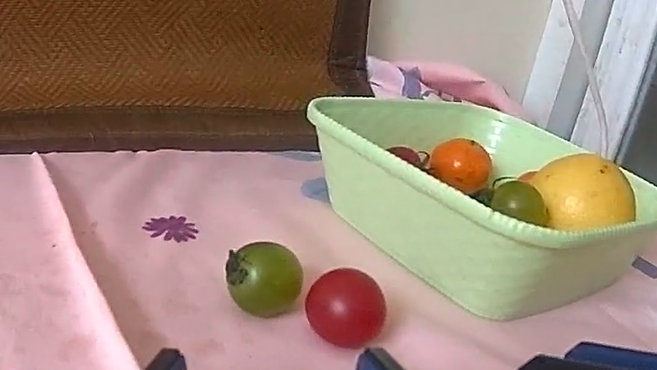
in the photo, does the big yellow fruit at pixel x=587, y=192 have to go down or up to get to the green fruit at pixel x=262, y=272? down
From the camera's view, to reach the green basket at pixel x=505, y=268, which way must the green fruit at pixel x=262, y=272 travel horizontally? right
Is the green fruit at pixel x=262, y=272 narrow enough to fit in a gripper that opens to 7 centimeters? yes
